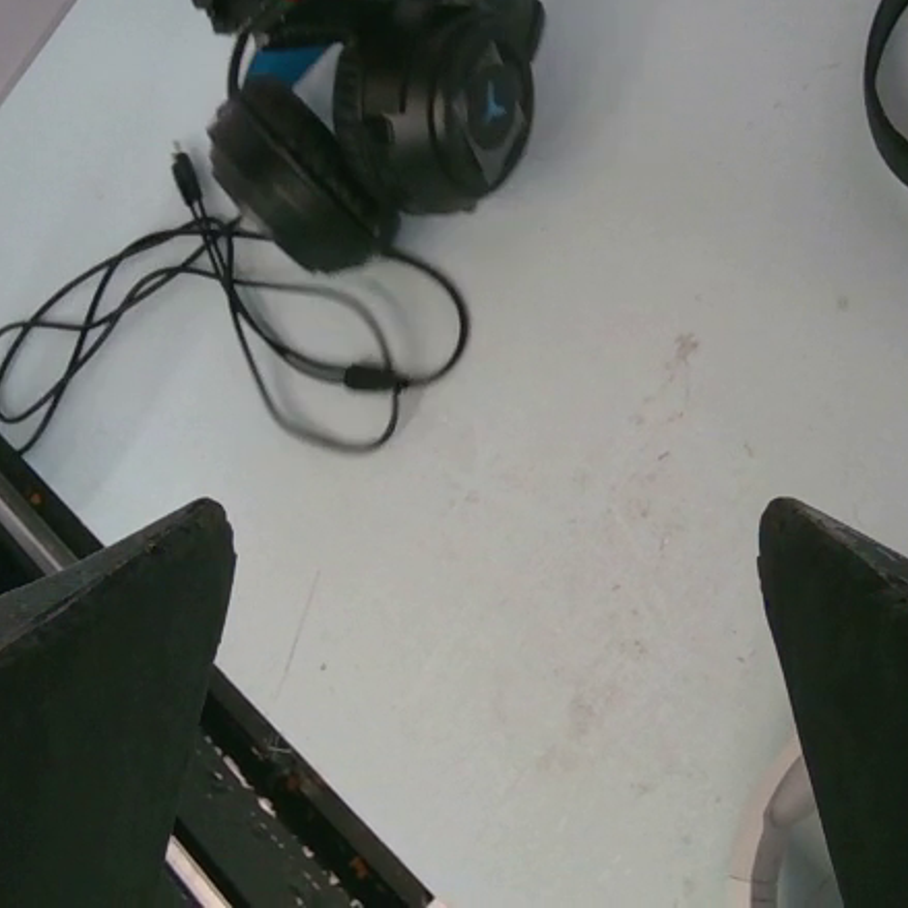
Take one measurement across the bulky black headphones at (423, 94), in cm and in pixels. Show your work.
Real span ≈ 16.3 cm
Edge pixels: (224, 187), (539, 41)
Span in the image = √((539 − 224)² + (187 − 41)²) = 347 px
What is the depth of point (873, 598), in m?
0.10
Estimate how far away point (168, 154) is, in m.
0.55
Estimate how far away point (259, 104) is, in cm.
38.0
